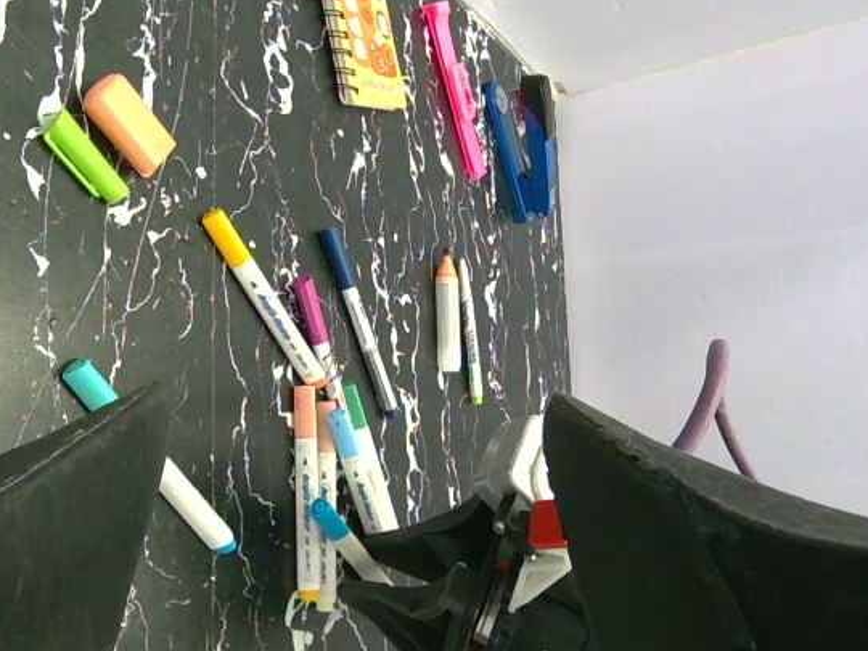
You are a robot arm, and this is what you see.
How far apart are the fingertips and the orange cap @ (x=304, y=417)?
Options: 221mm | 111mm
221mm
Does the TCP fall short of the orange notebook @ (x=368, y=74) after 160mm along its heading?
Options: No | Yes
Yes
Is the pen @ (x=330, y=238) inside 180mm of the manipulator's finger tips?
Options: Yes | No
No
